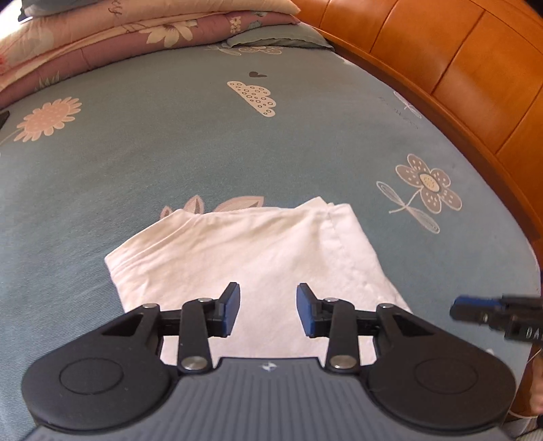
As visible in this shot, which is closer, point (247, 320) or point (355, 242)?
point (247, 320)

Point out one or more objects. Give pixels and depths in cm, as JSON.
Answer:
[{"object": "white garment", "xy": [258, 250], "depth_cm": 25.1}, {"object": "blue-grey flowered bedsheet", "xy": [170, 152], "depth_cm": 31.0}]

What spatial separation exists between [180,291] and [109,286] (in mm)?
74

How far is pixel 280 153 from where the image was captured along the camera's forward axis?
35.2 centimetres

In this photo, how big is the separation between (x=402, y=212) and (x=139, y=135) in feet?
1.346

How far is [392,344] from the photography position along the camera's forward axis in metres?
0.065

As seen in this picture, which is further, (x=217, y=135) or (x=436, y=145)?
(x=436, y=145)

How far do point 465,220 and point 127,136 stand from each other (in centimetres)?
60.8

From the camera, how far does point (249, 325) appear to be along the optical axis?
20.8cm

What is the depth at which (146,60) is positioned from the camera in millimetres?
474

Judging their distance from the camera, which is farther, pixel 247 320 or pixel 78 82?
pixel 78 82

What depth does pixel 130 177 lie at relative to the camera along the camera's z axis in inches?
10.86

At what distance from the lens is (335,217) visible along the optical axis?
290 millimetres

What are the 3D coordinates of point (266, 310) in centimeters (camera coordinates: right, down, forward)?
(-0.2, 7.1, 21.5)

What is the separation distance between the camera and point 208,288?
22.0 centimetres

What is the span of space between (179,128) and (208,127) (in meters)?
0.043

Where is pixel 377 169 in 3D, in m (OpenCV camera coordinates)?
(0.183, -0.101, 0.391)

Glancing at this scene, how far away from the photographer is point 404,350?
60 millimetres
